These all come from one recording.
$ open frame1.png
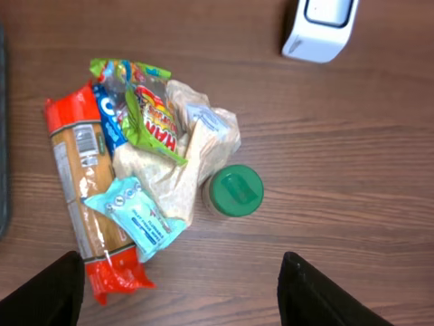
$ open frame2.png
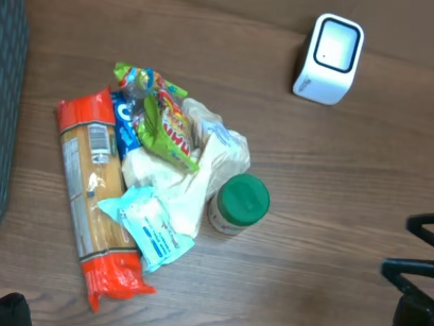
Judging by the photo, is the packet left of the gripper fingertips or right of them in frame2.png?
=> left
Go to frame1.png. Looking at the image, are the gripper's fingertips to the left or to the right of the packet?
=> right
